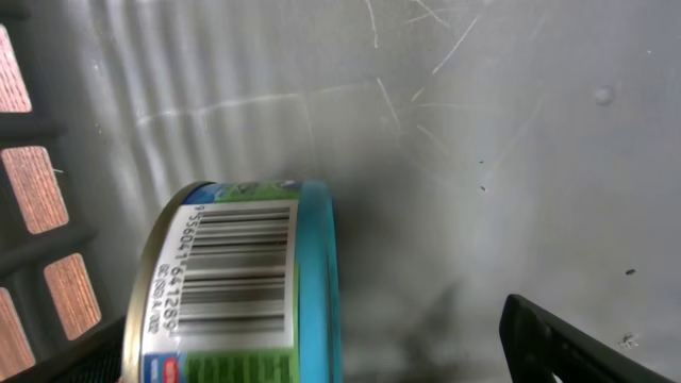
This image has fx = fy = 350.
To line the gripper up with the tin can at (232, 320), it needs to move 1.9 cm left.
